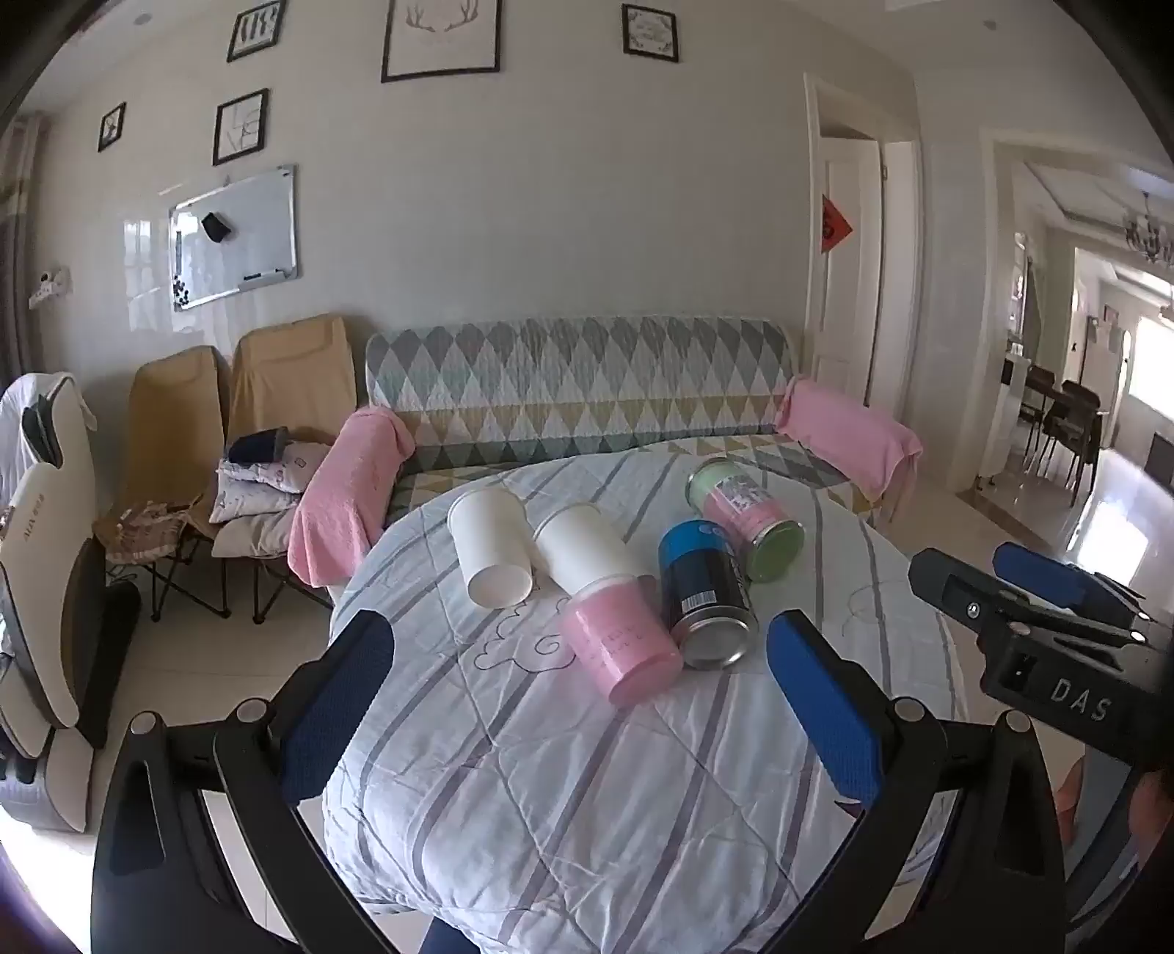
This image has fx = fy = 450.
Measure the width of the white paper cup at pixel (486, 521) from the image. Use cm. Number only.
5.8
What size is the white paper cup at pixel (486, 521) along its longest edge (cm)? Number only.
10.6
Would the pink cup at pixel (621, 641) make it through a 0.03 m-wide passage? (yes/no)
no
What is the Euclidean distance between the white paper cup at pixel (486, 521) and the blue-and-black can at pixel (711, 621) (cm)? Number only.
19.4
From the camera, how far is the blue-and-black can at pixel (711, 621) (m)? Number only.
0.272
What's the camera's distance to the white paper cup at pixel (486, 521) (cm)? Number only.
36.6
